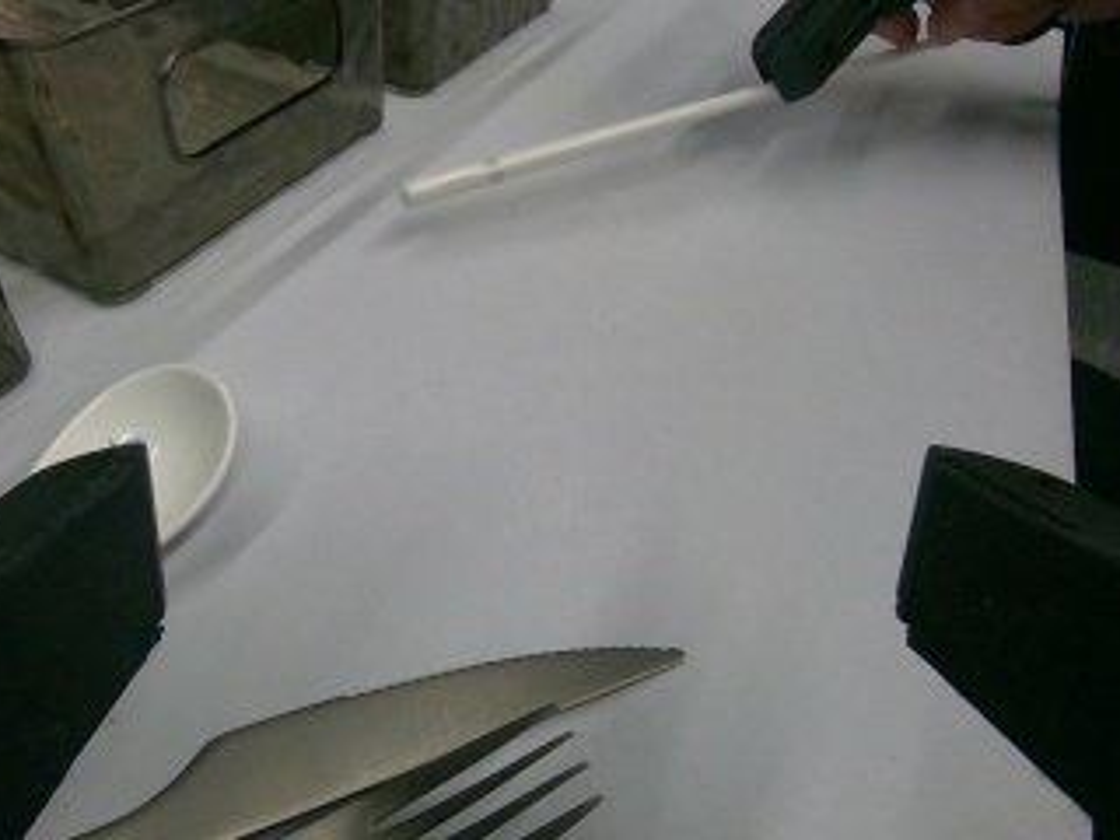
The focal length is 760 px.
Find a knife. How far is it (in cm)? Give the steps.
Location: (278, 768)
Opposite edges: (362, 694), (394, 775)
Apparent size = √((394 - 362)² + (775 - 694)²) = 87 px
Physical size ≈ 1.7 cm
Distance from the camera = focal length · physical size / apparent size = 760 · 1.7 / 87 = 14.9 cm
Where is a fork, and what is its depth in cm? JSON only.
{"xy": [365, 806], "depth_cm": 13.8}
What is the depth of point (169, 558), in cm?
17.3
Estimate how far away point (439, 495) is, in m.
0.190
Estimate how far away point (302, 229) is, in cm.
26.3
